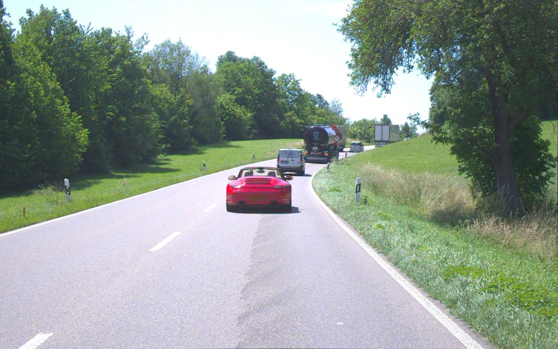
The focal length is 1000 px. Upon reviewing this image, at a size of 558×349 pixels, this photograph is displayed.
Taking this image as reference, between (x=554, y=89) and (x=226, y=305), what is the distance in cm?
1985

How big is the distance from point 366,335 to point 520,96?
63.1ft

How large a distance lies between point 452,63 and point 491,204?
503 centimetres

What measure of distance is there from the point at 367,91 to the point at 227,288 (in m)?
20.0

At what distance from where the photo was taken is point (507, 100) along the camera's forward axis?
2895cm

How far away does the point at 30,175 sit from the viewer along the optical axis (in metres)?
79.2

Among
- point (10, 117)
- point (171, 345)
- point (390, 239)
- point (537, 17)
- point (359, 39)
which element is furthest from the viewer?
point (10, 117)

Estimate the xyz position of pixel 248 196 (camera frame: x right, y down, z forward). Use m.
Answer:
(-0.75, 0.68, 26.58)

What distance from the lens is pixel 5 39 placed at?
76110mm

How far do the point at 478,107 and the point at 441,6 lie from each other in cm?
483

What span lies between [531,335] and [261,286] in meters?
4.40

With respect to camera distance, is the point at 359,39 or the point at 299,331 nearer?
the point at 299,331

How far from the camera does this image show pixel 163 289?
1165 cm

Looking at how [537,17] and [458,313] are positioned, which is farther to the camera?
[537,17]

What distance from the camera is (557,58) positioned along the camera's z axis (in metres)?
25.5

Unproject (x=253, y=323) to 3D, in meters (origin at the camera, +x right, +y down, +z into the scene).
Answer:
(-0.22, 1.41, 9.25)

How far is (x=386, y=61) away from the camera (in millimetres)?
28667

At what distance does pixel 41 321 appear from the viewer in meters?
9.43

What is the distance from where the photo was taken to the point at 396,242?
16.2 meters

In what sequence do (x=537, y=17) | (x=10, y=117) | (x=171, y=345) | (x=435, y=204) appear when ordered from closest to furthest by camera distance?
(x=171, y=345), (x=537, y=17), (x=435, y=204), (x=10, y=117)

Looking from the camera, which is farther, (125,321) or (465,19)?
(465,19)

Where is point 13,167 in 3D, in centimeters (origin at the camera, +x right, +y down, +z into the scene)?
(-2011, -27, 7590)

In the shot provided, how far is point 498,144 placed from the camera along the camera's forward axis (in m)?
30.2
